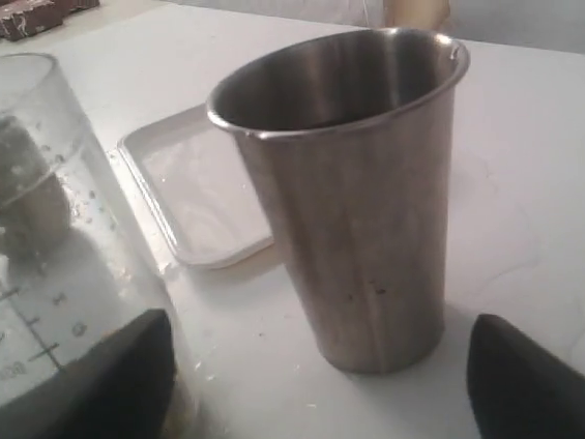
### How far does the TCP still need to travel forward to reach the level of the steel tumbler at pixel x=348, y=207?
About 41 mm.

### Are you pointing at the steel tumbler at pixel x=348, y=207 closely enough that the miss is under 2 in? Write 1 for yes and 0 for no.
1

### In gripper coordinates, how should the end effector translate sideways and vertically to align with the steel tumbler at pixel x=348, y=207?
Right by 8 mm, up by 27 mm.

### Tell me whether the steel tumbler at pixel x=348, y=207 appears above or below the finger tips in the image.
Above.

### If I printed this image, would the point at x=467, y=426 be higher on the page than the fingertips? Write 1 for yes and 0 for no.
0.

